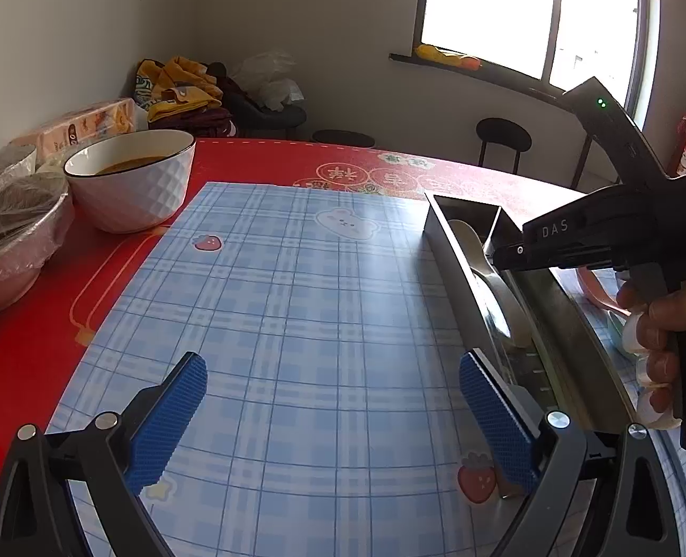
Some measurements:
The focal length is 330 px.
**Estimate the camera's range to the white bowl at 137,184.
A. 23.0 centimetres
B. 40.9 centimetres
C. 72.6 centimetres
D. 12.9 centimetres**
A.

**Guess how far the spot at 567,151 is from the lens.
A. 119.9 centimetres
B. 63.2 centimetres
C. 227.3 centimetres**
A.

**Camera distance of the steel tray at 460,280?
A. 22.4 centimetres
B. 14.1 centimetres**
A.

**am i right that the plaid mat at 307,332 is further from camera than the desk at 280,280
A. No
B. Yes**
A.

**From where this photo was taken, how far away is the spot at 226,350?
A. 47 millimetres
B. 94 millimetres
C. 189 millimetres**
C.

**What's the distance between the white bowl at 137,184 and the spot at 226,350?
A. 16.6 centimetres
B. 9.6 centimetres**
A.

